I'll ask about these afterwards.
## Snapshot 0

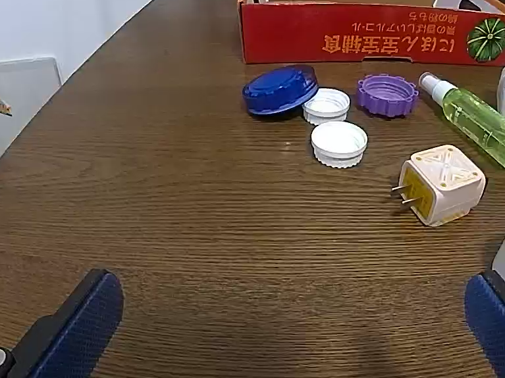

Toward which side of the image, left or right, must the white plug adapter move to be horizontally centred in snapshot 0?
left
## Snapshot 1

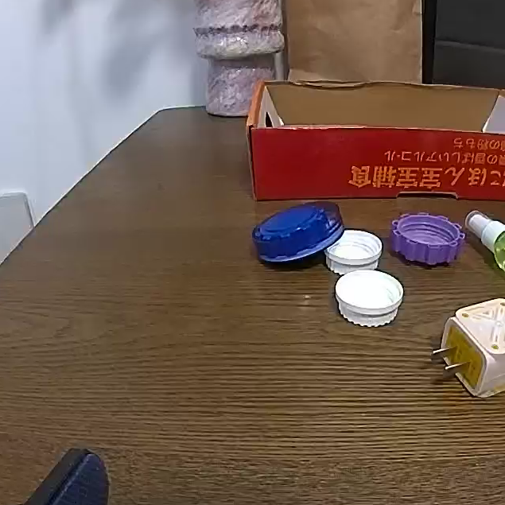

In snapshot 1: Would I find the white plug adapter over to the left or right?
right
